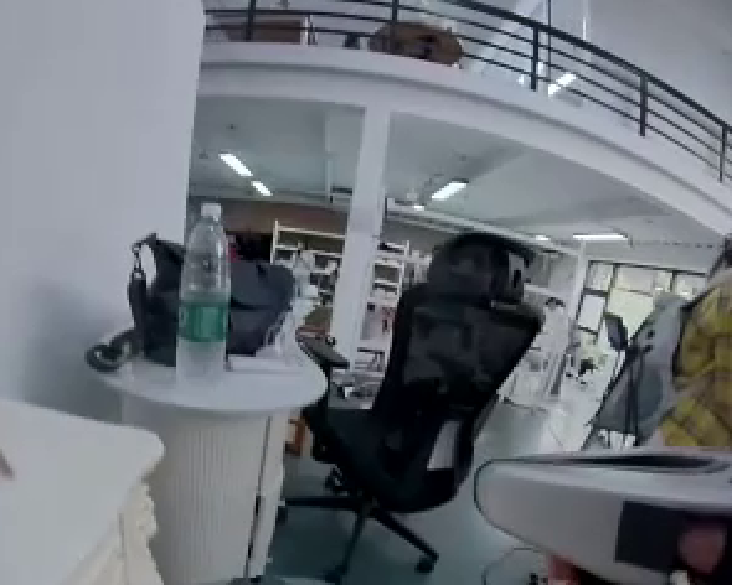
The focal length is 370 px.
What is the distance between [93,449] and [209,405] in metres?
0.248

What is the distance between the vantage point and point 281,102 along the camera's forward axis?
3314 millimetres

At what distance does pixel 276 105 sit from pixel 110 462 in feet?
12.061

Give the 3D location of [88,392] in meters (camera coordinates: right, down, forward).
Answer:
(-0.762, 0.246, 0.821)

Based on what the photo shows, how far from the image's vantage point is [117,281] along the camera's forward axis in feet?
3.272

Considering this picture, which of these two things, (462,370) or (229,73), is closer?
(462,370)

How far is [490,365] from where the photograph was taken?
1.061 meters

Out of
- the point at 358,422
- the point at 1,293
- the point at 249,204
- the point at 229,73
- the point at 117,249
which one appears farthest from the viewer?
the point at 249,204

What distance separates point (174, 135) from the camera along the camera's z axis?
1.359m

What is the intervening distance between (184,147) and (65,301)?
39.59 inches

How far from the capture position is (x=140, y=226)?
1132 millimetres

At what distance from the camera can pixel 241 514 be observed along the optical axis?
2.319 feet

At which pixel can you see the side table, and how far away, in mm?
(204, 387), 625 mm

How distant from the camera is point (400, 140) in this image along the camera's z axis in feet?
14.096

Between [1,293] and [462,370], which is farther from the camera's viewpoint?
[462,370]

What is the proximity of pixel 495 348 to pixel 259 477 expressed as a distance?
0.709 m

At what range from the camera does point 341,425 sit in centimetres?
117.6

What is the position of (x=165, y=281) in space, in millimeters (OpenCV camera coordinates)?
(-392, -39, 686)
